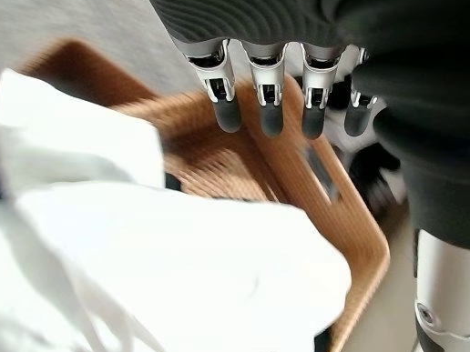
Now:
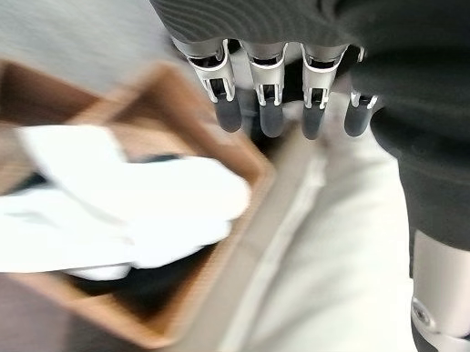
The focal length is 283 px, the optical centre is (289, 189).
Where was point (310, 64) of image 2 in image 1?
on the gripper
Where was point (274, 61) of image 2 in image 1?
on the gripper
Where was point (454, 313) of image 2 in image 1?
on the gripper
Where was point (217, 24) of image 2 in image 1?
on the gripper
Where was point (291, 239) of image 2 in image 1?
out of view
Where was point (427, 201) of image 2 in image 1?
on the gripper
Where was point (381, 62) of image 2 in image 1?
on the gripper
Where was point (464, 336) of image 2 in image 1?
on the gripper
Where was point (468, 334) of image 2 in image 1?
on the gripper
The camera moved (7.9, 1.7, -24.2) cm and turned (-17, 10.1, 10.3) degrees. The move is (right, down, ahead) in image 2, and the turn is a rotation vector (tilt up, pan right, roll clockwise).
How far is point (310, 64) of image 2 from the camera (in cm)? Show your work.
Same point in image 1: it moves with the camera, so can't triangulate
Depth ≈ 13.2 cm
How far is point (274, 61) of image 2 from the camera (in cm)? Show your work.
Same point in image 1: it moves with the camera, so can't triangulate
Depth ≈ 13.2 cm
